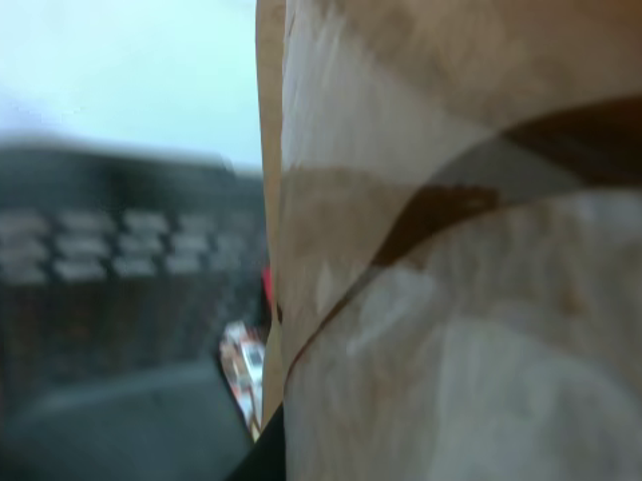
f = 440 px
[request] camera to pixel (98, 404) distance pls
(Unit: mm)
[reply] 393 millimetres, roughly.
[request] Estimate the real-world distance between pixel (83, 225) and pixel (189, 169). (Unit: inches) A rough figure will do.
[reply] It's about 3 inches.
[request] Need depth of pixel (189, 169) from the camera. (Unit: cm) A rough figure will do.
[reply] Looks like 29 centimetres.
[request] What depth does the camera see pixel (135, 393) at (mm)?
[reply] 412 millimetres or so.
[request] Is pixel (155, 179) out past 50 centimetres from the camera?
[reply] nope
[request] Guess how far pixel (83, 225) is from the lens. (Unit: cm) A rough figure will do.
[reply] 27 centimetres, roughly.
